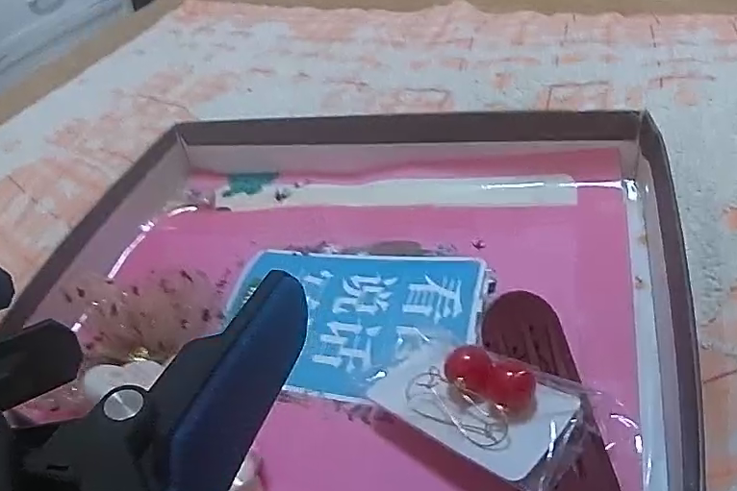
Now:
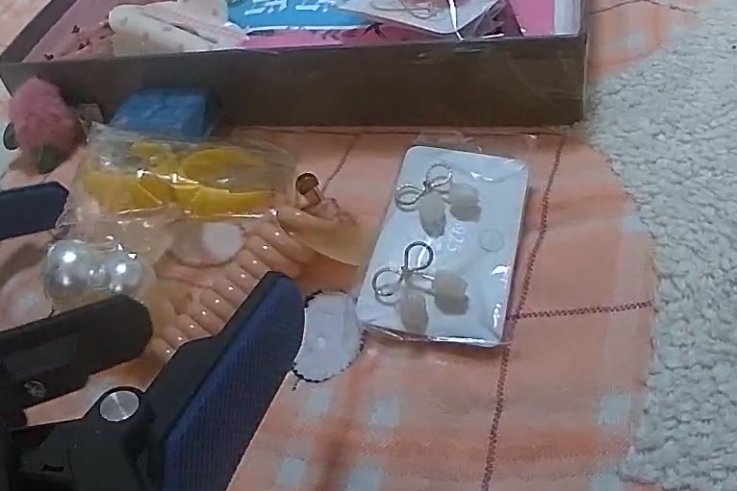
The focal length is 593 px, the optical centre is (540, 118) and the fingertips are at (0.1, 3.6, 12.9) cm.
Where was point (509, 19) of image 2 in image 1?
[591, 442]
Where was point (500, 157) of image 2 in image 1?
out of view
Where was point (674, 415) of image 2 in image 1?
out of view
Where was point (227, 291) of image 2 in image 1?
out of view
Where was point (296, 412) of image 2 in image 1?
out of view
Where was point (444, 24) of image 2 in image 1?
[507, 461]
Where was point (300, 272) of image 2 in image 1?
out of view
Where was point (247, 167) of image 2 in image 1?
out of view
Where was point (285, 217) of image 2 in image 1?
out of view
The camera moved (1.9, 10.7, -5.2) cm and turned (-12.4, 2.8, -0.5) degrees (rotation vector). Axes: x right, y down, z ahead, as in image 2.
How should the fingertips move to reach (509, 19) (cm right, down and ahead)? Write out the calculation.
Match in image 1: (591, 442)
Lens distortion: too large to triangulate
Depth ≈ 24.7 cm
Right of the camera = (x − centre x) × depth / focal length = (509 − 540) × 24.7 / 593 = -1.3 cm
Down from the camera = (y − centre y) × depth / focal length = (19 − 118) × 24.7 / 593 = -4.1 cm
Offset = (right, down, depth) − fingertips = (-1.3, -4.1, 24.7) − (0.1, 3.6, 12.9) = (-1.4, -7.7, 11.8) cm
If I closed now, would that point be between the fingertips? no
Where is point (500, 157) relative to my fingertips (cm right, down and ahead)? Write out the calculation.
Match in image 1: out of view, so can't triangulate
Depth ≈ 18.6 cm
Right of the camera = (x − centre x) × depth / focal length = (500 − 540) × 18.6 / 593 = -1.3 cm
Down from the camera = (y − centre y) × depth / focal length = (157 − 118) × 18.6 / 593 = 1.2 cm
Offset = (right, down, depth) − fingertips = (-1.3, 1.2, 18.6) − (0.1, 3.6, 12.9) = (-1.4, -2.4, 5.7) cm
If I closed now, would that point be between the fingertips? no
